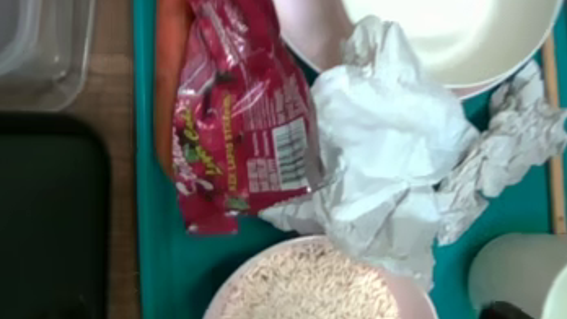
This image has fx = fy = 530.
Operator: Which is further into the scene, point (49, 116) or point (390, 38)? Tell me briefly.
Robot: Looking at point (49, 116) and point (390, 38), the one further back is point (49, 116).
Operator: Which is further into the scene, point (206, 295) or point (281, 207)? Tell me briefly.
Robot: Looking at point (206, 295) and point (281, 207), the one further back is point (206, 295).
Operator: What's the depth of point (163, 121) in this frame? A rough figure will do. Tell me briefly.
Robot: The range from the camera to point (163, 121) is 26 cm.
